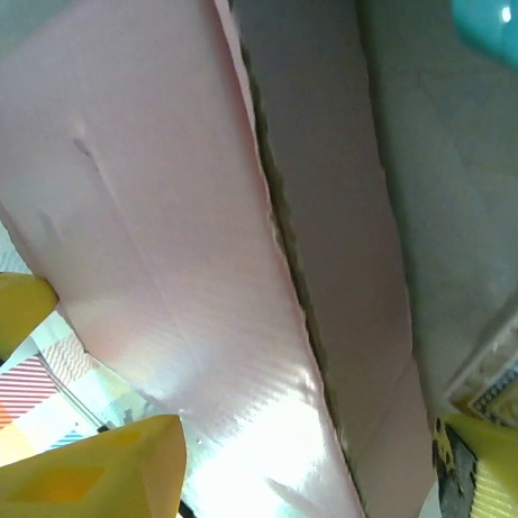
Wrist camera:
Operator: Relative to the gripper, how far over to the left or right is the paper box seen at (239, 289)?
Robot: Left: 0.5 inches
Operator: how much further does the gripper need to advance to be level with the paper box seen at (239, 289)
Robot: About 0.3 inches
